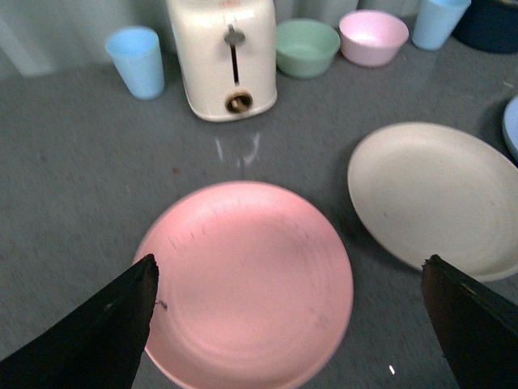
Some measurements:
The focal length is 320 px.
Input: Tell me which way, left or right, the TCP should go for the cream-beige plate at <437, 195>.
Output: Right.
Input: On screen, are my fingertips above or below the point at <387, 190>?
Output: Below.
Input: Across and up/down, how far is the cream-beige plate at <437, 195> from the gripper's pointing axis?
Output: Right by 0.217 metres, down by 0.130 metres.
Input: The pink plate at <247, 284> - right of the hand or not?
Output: No.
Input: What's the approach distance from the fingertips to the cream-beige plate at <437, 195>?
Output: 0.276 metres.
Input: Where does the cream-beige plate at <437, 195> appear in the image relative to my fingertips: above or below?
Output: Above.
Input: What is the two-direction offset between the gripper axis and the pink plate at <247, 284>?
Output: Left by 0.021 metres, down by 0.184 metres.
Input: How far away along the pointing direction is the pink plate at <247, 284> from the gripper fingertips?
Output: 0.179 metres.
